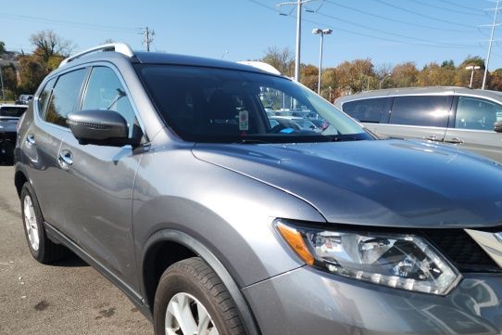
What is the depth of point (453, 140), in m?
6.465
